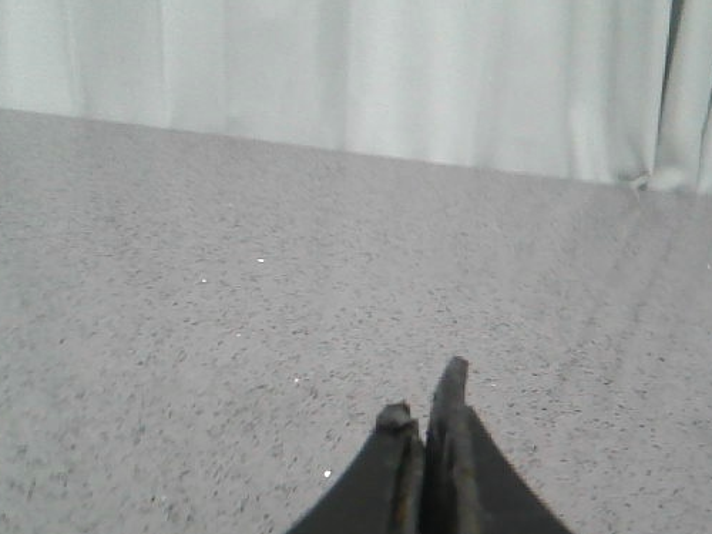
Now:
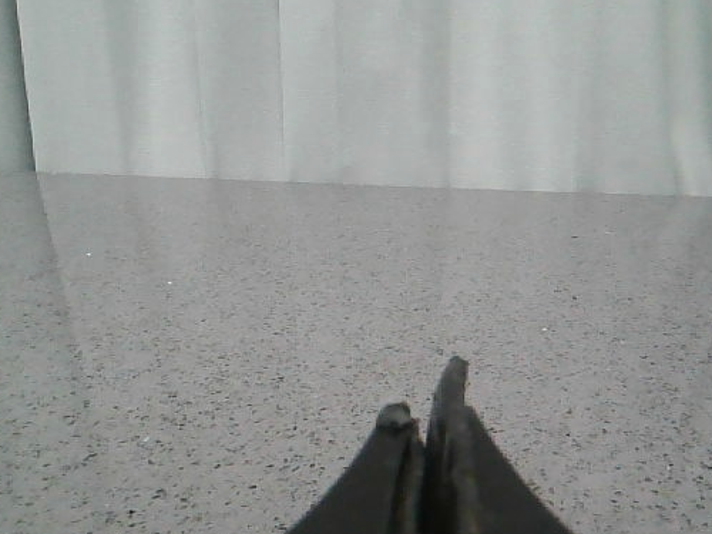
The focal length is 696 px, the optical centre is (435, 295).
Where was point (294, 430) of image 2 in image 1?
[147, 498]
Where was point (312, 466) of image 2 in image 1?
out of view
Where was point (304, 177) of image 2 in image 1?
[186, 124]
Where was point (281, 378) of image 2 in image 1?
[139, 422]
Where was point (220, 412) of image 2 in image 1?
[68, 471]
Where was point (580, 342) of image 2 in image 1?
hidden
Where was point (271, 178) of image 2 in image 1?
[149, 122]
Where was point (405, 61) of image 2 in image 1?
[302, 12]
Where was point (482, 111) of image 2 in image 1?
[382, 74]
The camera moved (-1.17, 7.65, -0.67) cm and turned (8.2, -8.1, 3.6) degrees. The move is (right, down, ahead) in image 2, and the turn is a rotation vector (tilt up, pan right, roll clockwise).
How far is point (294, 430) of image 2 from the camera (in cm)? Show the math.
Same point in image 1: (147, 498)
Lens distortion: small
Corrected for the turn = (147, 498) rotated by (-8.2, 8.1, -3.6) degrees = (261, 614)
Shift in y = 614 - 430 = 184 px
Pixels from centre = 614 - 295 = 319 px
Depth = (focal length * move down - pixels from centre * move ahead) / shift = (696 * 7.65 - 319 * (-0.67)) / 184 = (5324.4 - (-213.73)) / 184 = 5538.13 / 184 = 30.1 cm
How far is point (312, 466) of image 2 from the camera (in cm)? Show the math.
Same point in image 1: out of view, so can't triangulate
Depth ≈ 28.0 cm
